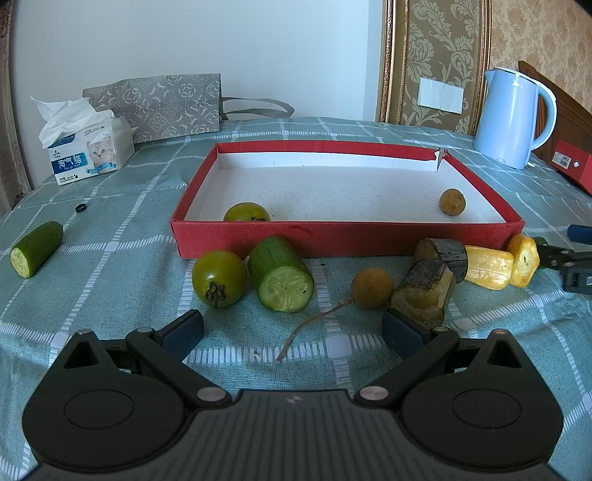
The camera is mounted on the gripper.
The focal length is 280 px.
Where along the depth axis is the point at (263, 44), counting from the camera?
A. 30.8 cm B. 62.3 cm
B

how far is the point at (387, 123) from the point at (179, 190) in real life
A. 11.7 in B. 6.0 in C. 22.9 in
C

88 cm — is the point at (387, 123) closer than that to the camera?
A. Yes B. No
A

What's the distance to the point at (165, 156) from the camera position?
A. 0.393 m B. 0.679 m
A

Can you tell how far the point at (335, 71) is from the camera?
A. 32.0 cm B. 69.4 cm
B

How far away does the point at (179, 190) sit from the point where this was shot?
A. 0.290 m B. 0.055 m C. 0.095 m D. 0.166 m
A

